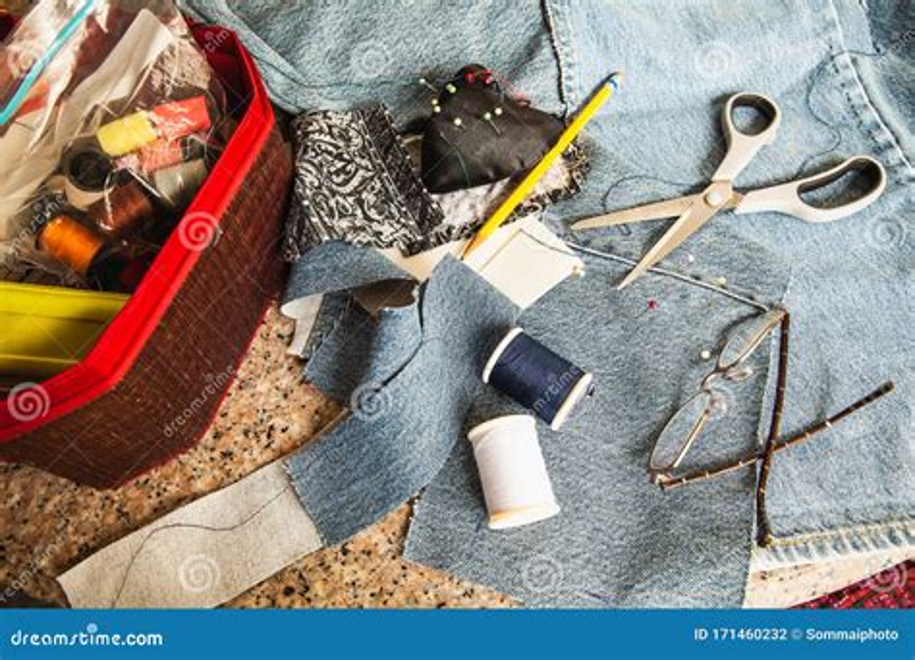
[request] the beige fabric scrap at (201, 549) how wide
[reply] 2.3 inches
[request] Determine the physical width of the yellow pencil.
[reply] 0.3 inches
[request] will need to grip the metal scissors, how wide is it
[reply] 2.9 inches
